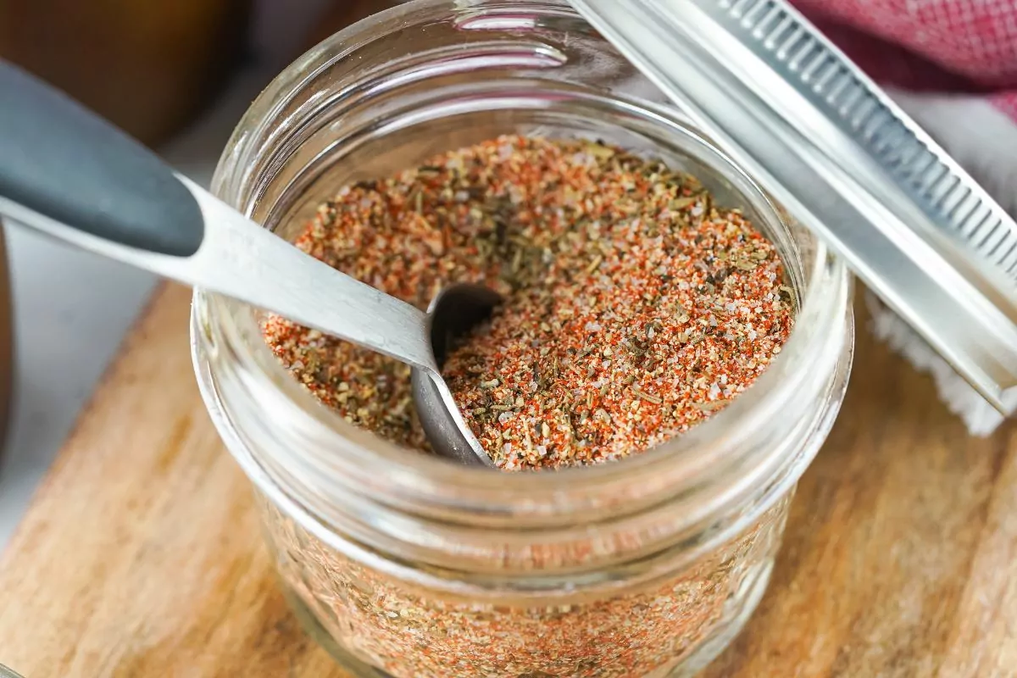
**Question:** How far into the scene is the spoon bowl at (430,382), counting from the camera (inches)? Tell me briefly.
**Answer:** Maybe 7.6 in.

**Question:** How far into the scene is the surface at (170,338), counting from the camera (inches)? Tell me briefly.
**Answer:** Maybe 9.4 in.

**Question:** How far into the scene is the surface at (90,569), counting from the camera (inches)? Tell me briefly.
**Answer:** Maybe 8.5 in.

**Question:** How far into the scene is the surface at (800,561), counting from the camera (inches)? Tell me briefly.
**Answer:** Maybe 8.5 in.

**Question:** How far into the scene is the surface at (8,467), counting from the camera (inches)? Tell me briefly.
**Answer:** Maybe 10.3 in.

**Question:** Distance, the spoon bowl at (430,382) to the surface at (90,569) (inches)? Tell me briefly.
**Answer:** roughly 2.2 in

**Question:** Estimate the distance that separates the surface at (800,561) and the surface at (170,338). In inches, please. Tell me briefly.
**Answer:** Roughly 3.6 in in a straight line.

